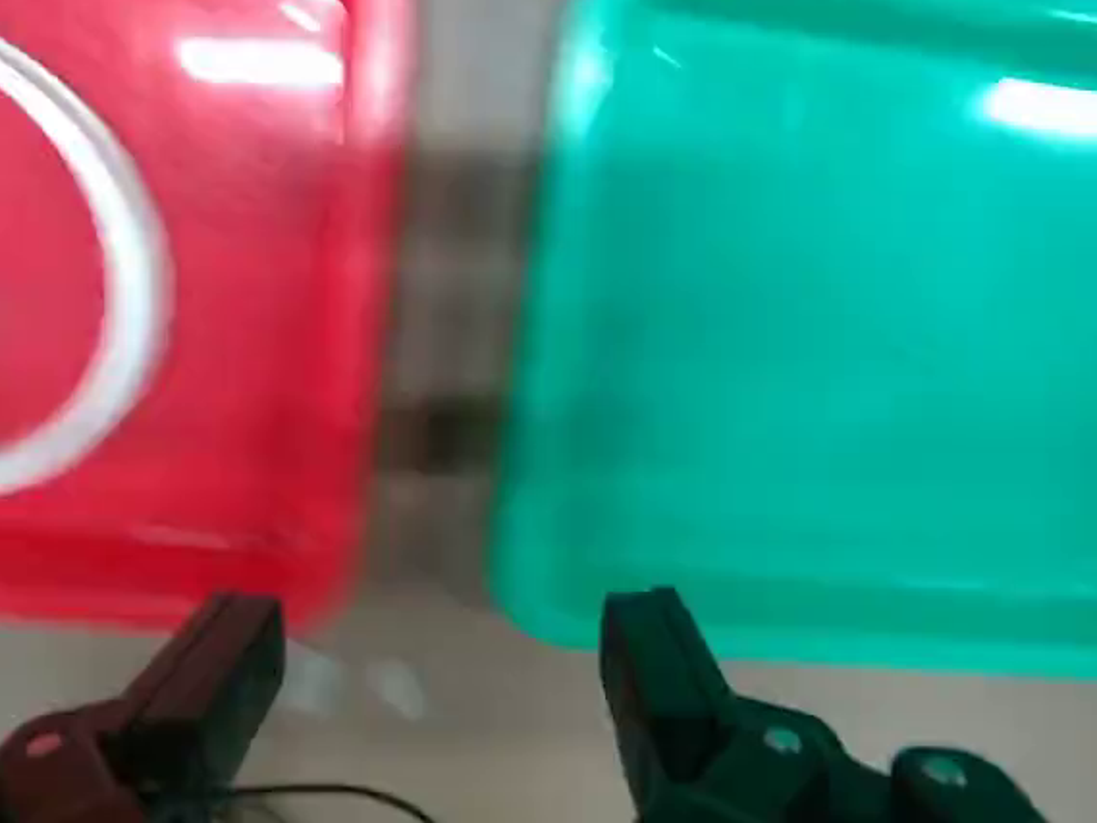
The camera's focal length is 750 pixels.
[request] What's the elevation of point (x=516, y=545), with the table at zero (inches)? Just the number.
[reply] 1.0
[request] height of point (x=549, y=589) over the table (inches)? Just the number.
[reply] 0.8
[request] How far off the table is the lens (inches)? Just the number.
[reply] 10.8
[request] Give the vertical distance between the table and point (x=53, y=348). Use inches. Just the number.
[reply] 0.0
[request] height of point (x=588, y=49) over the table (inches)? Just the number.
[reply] 1.0
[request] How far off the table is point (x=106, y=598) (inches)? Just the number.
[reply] 1.0
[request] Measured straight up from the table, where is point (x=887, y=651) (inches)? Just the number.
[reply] 1.0
